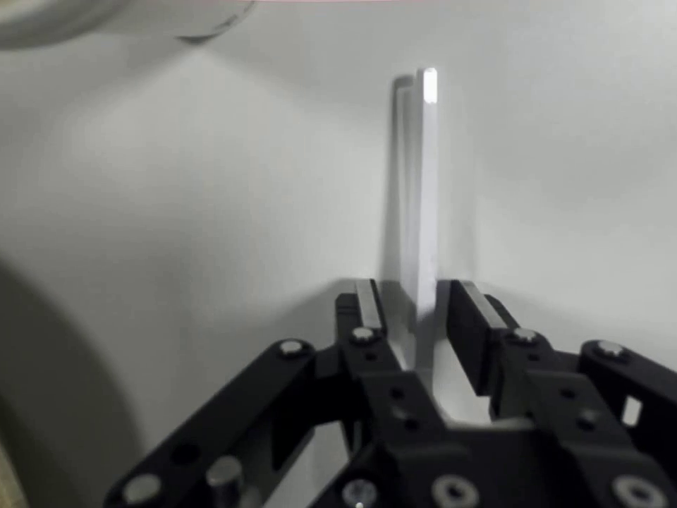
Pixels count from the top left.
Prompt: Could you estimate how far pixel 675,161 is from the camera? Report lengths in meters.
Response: 0.154

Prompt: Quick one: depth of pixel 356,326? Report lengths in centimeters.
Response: 13.3

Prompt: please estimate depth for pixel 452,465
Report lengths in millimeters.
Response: 75

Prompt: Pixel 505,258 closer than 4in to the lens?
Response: No

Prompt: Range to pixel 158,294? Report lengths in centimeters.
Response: 17.6

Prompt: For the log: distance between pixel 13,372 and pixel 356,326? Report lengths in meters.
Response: 0.149

